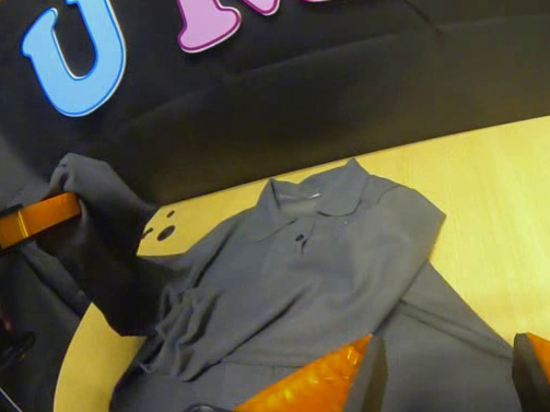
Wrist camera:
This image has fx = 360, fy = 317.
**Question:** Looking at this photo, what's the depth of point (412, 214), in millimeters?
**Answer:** 381 millimeters

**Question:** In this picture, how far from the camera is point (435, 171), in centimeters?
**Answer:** 48 centimeters

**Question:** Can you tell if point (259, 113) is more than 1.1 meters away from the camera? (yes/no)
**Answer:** no

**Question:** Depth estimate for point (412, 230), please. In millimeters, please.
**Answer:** 358 millimeters

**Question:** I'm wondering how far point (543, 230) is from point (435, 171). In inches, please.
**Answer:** 9 inches

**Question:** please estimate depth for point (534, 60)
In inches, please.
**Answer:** 15 inches

